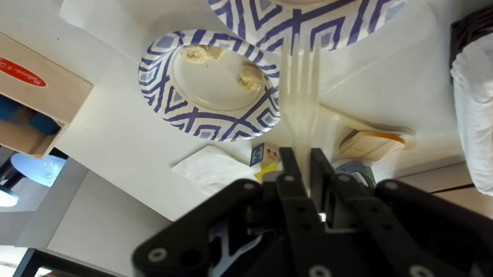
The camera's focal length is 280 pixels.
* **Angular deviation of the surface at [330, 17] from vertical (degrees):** 32
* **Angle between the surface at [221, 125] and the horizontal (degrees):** 64
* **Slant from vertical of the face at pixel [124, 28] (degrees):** 89
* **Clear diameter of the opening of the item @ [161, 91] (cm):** 14
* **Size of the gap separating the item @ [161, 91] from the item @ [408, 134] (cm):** 5
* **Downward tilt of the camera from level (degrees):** 36
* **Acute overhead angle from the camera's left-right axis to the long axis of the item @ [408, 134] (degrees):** 14
